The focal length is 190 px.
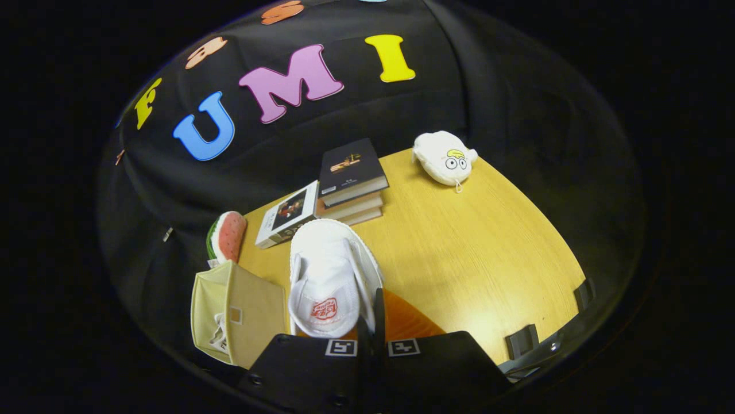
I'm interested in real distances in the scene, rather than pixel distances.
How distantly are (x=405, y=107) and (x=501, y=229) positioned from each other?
68.0 cm

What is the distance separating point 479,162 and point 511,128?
403 millimetres

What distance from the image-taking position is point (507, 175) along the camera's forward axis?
0.775m

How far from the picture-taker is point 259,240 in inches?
20.24

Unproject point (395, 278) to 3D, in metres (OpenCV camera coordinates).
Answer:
(0.044, 0.145, 0.355)

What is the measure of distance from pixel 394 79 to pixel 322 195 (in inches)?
25.04

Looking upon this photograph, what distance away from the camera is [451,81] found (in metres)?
0.612

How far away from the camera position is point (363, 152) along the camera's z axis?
1.758 feet

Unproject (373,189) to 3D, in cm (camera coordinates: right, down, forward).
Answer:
(0.0, -6.7, 43.6)

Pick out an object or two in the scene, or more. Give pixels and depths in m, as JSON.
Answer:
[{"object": "white plush", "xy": [444, 157], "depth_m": 0.427}, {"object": "watermelon toy", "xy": [228, 235], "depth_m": 0.524}, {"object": "white shoe", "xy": [328, 276], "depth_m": 0.140}, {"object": "pale storage box", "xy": [238, 313], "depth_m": 0.226}, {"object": "wooden table", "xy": [476, 253], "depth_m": 0.328}]

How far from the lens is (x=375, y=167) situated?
1.470ft

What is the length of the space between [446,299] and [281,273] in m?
0.420

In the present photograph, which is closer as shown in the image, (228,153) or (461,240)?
(461,240)

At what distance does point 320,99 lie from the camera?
0.578 metres

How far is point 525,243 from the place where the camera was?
29.2cm

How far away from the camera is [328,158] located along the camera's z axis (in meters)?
0.576

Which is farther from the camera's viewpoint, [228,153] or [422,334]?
[228,153]

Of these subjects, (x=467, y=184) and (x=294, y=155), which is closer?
(x=467, y=184)
